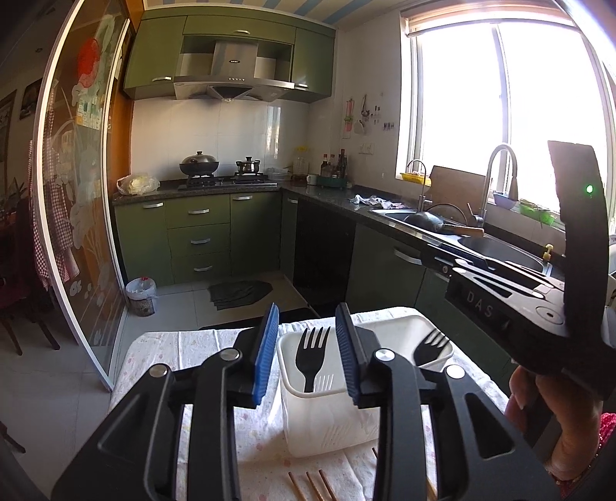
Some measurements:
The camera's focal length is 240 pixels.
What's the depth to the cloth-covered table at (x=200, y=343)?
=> 357 millimetres
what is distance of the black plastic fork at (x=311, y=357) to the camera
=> 192 millimetres
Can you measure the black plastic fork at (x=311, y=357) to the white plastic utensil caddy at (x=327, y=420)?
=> 59 millimetres
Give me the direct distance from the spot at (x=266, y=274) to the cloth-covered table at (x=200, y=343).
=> 1738 millimetres
